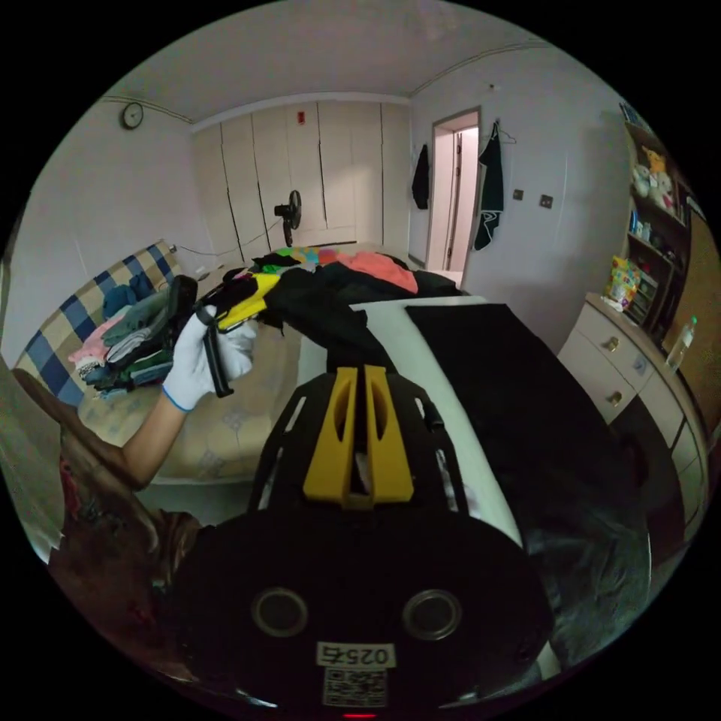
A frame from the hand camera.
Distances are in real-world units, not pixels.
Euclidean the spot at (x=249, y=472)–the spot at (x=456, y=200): 350.3 cm.
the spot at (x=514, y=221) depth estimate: 130.4 cm.
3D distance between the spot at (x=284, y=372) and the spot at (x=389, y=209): 343.4 cm.
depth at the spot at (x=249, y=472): 47.7 cm.
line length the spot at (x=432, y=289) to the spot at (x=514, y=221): 133.2 cm.
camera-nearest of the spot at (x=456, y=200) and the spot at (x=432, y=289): The spot at (x=432, y=289).
